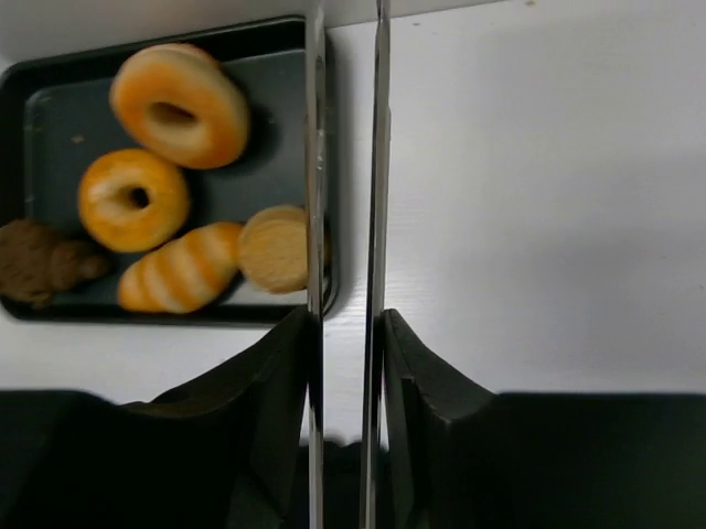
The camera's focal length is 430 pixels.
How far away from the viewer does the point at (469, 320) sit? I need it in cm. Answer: 31.7 cm
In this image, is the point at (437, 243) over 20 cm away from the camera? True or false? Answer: True
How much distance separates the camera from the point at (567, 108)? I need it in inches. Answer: 11.8 in
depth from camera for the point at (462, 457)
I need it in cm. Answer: 3.9 cm
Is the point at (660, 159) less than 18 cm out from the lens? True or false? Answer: False
